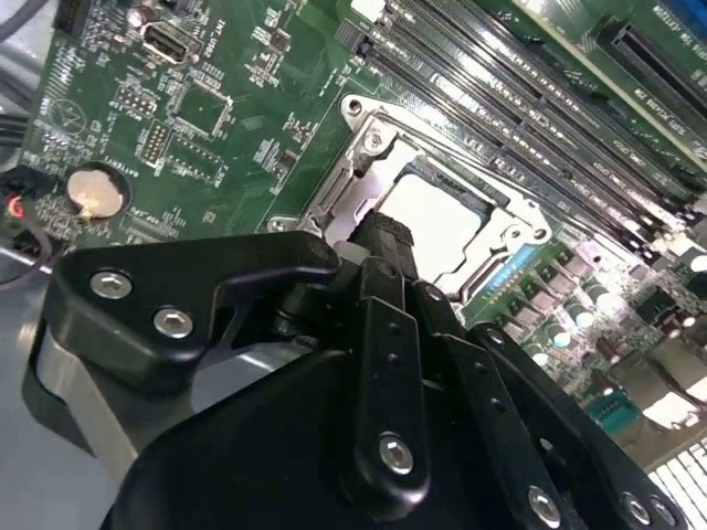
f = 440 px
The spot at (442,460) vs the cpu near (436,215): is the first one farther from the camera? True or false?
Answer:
false
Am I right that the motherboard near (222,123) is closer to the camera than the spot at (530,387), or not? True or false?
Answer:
false
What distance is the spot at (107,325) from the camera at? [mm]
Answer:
Roughly 66mm from the viewpoint.
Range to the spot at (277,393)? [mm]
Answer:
Looks like 73mm.
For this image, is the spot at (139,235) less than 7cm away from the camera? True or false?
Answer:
false
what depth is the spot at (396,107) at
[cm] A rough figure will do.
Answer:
The camera is 16cm from the spot at (396,107).
